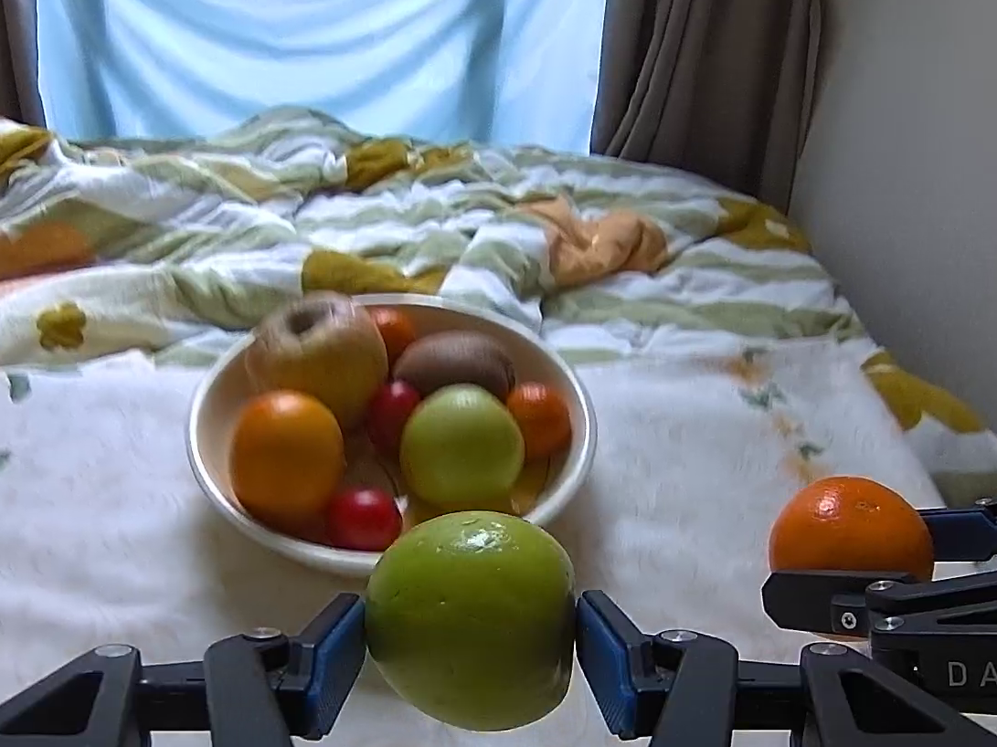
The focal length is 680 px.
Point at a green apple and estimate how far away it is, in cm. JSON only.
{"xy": [469, 600], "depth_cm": 12.7}
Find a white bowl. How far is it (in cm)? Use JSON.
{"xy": [225, 386], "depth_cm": 33.5}
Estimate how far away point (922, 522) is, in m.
0.188
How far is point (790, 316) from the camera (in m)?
0.821
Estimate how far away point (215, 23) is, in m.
1.204
